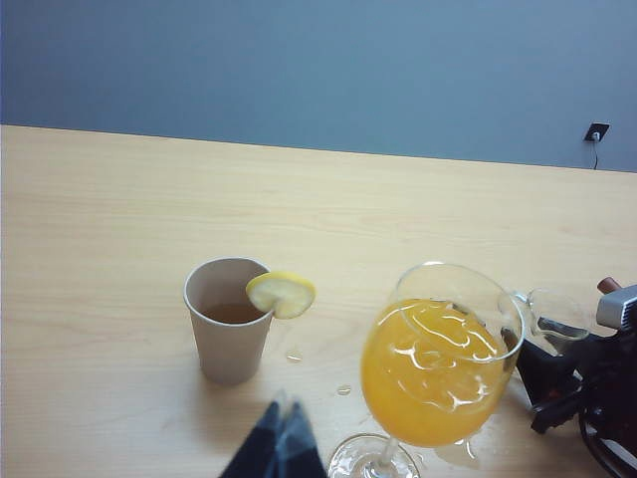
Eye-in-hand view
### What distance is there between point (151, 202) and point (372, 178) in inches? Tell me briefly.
Just about 12.6 in.

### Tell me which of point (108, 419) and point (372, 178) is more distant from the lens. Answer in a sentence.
Point (372, 178) lies farther out.

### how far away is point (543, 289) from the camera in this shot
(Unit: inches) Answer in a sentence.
I'd say 21.8 in.

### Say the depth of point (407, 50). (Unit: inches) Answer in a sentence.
I'd estimate 63.1 in.

